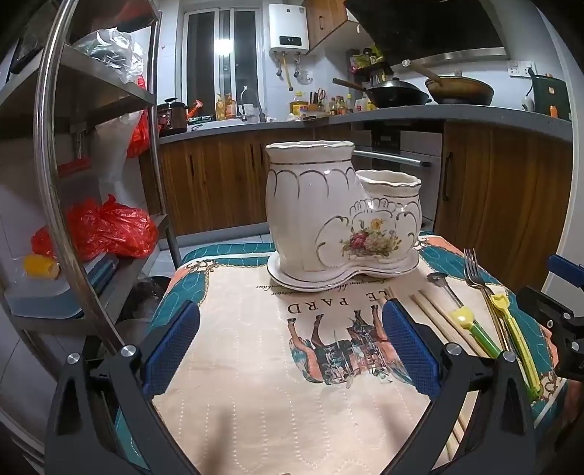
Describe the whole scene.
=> A table with a printed cloth stands in a kitchen, holding a white ceramic container with a floral design and a group of utensils on the right. Behind it are a counter with wooden cabinets, two pans and various bottles, and a metal shelf rack stands on the left. Dark gripper fingers with blue pads reach in from the bottom corners.
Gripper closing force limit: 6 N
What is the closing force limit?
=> The gripper's closing force limit is 6 N.
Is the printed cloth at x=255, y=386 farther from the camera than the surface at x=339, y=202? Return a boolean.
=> False
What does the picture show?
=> A robot gripper's fingers reach over a kitchen table that holds a white ceramic container and several utensils.
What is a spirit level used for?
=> A spirit level is used to check whether a surface is perfectly horizontal or vertical.
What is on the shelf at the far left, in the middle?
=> A red plastic bag
